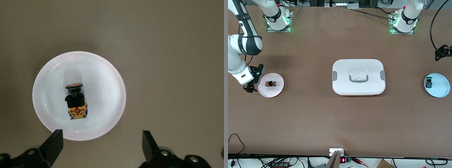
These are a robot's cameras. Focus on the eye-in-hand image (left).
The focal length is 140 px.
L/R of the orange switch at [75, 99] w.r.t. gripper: left
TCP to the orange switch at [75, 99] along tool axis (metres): 0.097
